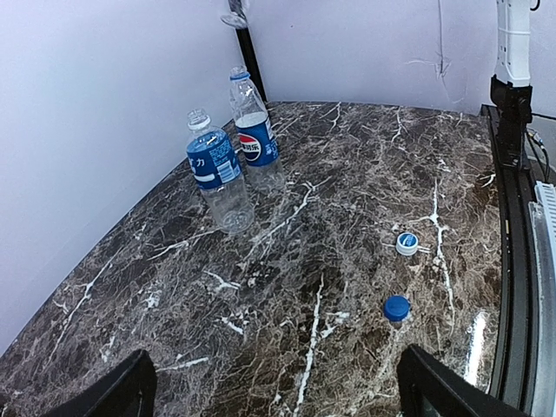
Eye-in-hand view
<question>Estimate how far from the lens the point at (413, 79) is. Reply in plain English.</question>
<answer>Somewhere near 0.716 metres.</answer>
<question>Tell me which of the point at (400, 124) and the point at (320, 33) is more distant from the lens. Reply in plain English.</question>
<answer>The point at (320, 33) is the farther one.</answer>
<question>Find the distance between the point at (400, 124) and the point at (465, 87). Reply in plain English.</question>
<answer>About 0.257 metres.</answer>
